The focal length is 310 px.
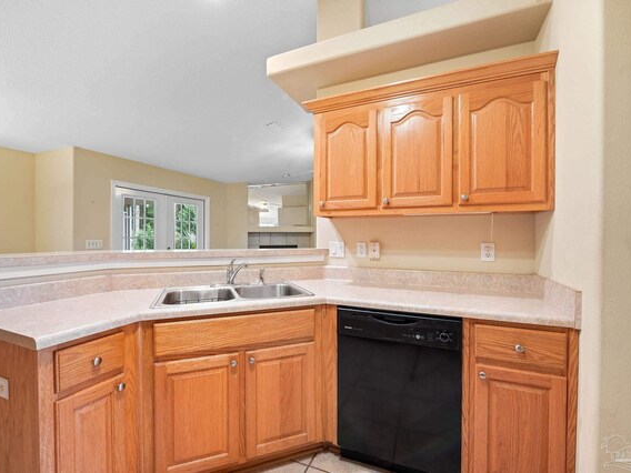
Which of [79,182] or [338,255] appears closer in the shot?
[338,255]

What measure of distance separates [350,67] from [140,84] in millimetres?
1993

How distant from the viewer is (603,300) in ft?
3.50

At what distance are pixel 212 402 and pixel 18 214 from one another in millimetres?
4852

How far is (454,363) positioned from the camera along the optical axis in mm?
1369

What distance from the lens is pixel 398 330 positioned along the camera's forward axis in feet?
4.79

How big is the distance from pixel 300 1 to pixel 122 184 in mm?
4139

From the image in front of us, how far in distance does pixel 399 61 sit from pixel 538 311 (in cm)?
156

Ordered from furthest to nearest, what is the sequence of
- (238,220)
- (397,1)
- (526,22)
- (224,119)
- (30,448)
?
(238,220) → (224,119) → (397,1) → (526,22) → (30,448)

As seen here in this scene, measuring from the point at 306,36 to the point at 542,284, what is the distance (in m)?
2.22

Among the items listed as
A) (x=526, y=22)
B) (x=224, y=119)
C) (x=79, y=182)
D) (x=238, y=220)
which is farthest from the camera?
(x=238, y=220)

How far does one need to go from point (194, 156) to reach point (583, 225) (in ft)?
16.0

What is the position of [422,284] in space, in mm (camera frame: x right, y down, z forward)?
(677, 307, 2003)

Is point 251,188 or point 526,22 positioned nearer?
point 526,22

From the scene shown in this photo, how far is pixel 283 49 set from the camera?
7.88ft

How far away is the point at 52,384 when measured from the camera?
104cm

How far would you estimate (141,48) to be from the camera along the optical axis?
2284 millimetres

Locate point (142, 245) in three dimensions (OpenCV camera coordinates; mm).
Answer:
(-2919, 160, 5203)

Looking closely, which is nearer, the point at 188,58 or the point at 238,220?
the point at 188,58

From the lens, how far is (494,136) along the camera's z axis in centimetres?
158

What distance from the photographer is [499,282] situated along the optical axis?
183cm

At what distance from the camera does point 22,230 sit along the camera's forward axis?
4380 millimetres

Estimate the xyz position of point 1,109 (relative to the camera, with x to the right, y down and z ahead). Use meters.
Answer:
(-3.22, -1.30, 3.12)
